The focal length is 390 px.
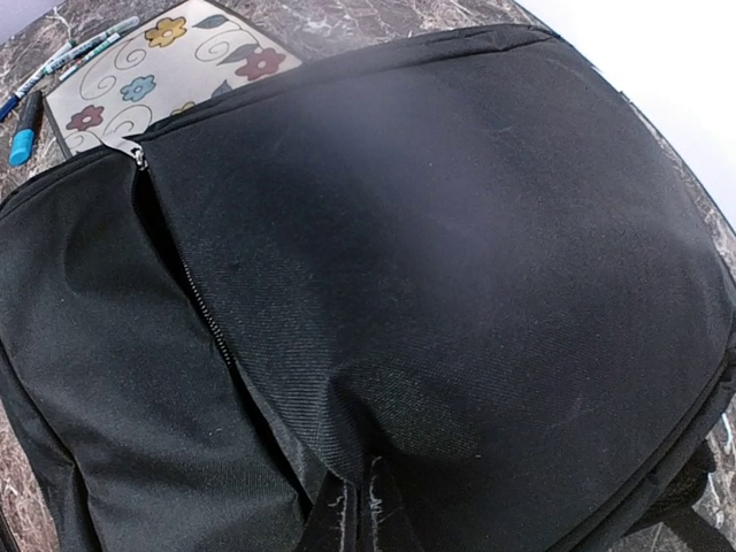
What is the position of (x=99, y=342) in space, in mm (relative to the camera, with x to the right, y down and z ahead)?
(-109, 28, 140)

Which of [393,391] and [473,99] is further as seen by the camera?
[473,99]

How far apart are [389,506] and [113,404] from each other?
0.123 metres

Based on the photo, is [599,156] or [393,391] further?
[599,156]

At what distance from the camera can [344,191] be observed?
14.3cm

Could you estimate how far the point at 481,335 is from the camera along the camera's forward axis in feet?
0.396

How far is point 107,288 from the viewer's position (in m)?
0.146

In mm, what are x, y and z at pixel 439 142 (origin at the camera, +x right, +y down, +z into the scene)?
(36, -58, 162)

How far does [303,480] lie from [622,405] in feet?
0.405

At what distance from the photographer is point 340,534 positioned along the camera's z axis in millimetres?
63

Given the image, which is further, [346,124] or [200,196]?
[346,124]

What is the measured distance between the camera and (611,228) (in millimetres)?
149

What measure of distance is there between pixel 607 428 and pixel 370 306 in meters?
0.101

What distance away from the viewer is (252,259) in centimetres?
12.6

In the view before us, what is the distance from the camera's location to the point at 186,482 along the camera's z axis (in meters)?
0.127

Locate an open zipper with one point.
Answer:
[194,298]

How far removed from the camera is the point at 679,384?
0.131 m
